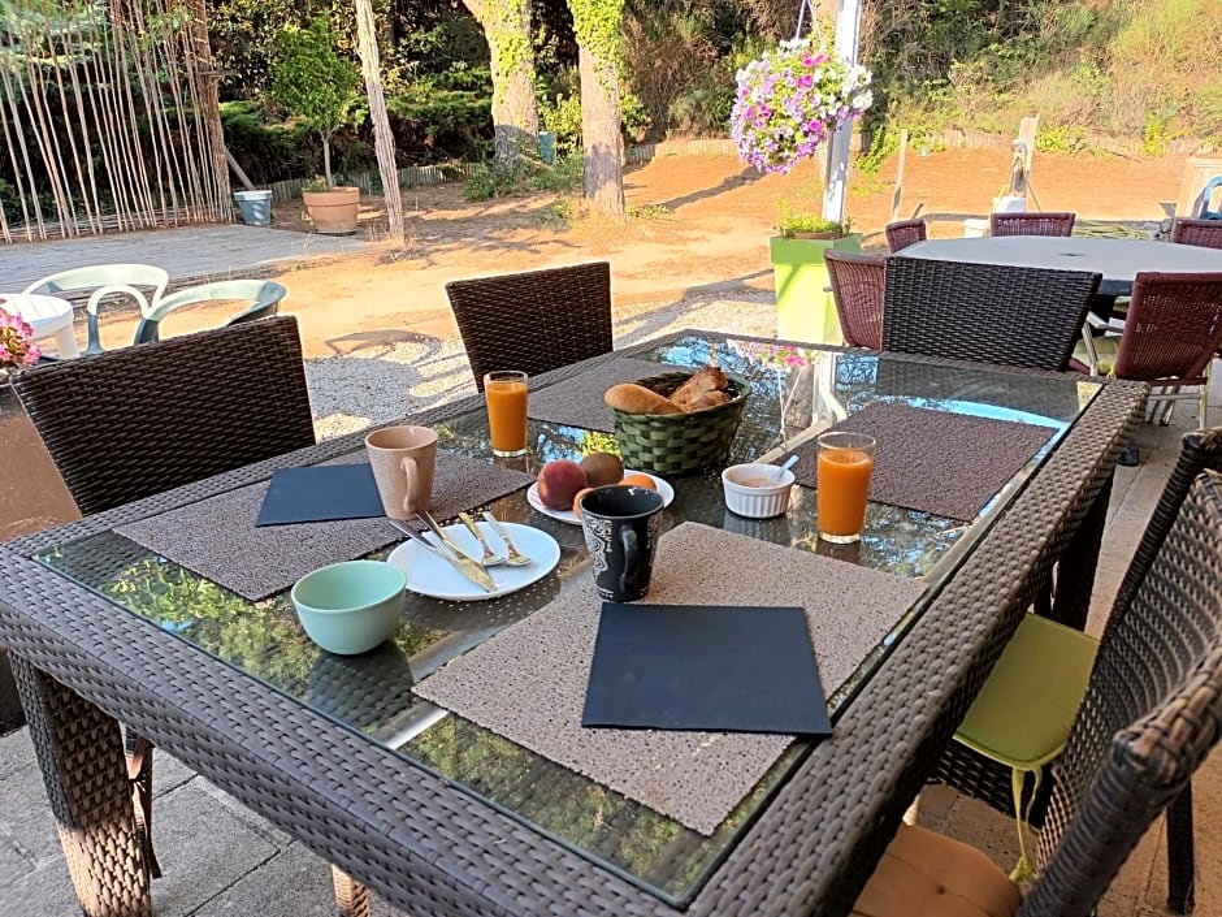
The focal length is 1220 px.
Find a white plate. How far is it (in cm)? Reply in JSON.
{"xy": [459, 584], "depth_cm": 147.2}
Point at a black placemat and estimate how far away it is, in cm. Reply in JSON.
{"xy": [934, 457], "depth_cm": 183.4}
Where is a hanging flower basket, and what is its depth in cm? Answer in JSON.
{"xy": [794, 103], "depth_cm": 452.7}
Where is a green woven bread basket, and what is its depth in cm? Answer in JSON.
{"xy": [679, 429], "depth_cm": 173.3}
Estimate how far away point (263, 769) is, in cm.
121.7
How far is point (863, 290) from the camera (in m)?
3.561
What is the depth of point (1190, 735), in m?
1.043
